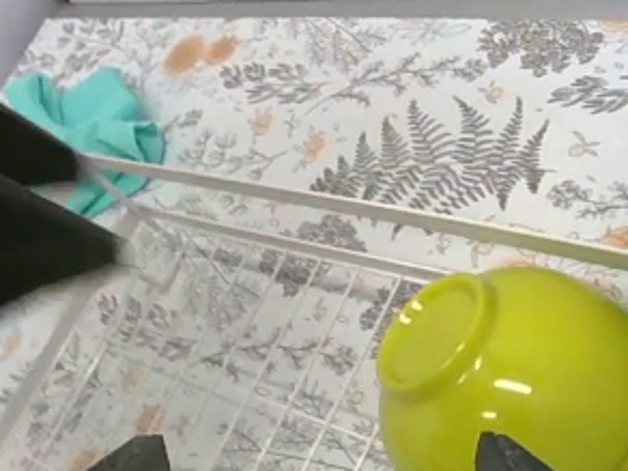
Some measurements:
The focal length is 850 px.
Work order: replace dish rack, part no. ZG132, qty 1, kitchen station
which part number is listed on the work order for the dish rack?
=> Part no. ZG132
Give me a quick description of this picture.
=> A shiny yellow-green bowl sits tipped over in a white wire rack on a surface with a fern and leaf print, with a teal cloth at the upper left and dark gripper parts at the edges.
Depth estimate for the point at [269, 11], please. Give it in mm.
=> Somewhere near 695 mm.
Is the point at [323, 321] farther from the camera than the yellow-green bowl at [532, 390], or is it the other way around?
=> The point at [323, 321], I'd say.
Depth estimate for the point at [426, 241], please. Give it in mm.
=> Roughly 487 mm from the viewpoint.
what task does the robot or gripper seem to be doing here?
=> It seems to be loading or unloading dishes at a wire rack.
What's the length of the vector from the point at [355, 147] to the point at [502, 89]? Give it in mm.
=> I get 98 mm.
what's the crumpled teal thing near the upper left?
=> It looks like a piece of cloth.
